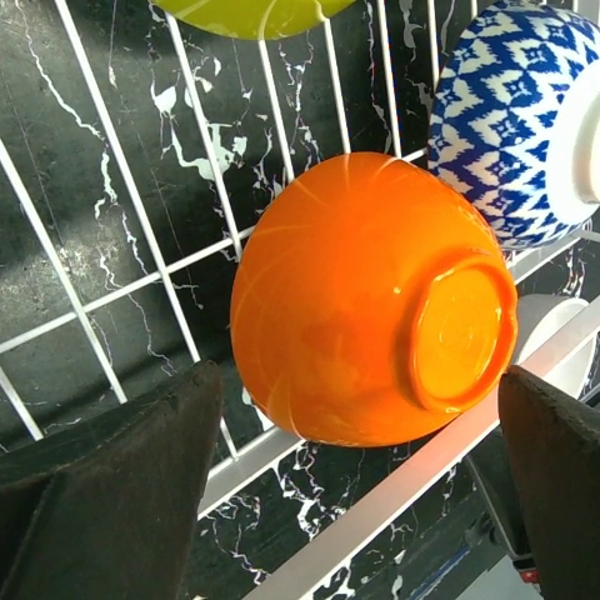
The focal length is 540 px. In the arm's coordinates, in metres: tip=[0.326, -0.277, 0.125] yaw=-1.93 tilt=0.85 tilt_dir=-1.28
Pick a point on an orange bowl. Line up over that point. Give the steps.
Orange bowl: at (374, 305)
Where the gripper would land: (310, 342)
Offset right in the picture ≈ 0.016 m
Offset up in the picture ≈ 0.010 m
Picture right, in the arm's axes = (cos(yaw), sin(yaw)) = (cos(-1.93), sin(-1.93)) = (-0.352, -0.936)
Picture up, in the arm's axes = (-sin(yaw), cos(yaw)) = (0.936, -0.352)
Move = offset right · picture right + offset up · picture up = 0.016 · (-0.352, -0.936) + 0.010 · (0.936, -0.352) = (0.004, -0.018) m
Target = tip + move = (0.326, -0.277) + (0.004, -0.018) = (0.330, -0.295) m
Distance to move = √(0.004² + (-0.018)²) = 0.018 m
Lined up already (within 0.02 m)? 0.018 < 0.02, so yes
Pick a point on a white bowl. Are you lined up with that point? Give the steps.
White bowl: at (546, 311)
Where the gripper would land: (310, 342)
Offset right in the picture ≈ 0.202 m
Offset up in the picture ≈ -0.061 m, after correcting for the viewing angle (in raw pixels, the point is above the landing spot)
Picture right, in the arm's axes = (cos(yaw), sin(yaw)) = (cos(-1.93), sin(-1.93)) = (-0.352, -0.936)
Picture up, in the arm's axes = (-sin(yaw), cos(yaw)) = (0.936, -0.352)
Move = offset right · picture right + offset up · picture up = 0.202 · (-0.352, -0.936) + (-0.061) · (0.936, -0.352) = (-0.128, -0.168) m
Target = tip + move = (0.326, -0.277) + (-0.128, -0.168) = (0.198, -0.445) m
Distance to move = √((-0.128)² + (-0.168)²) = 0.211 m
Lined up (within 0.02 m)? 0.211 ≥ 0.02, so no
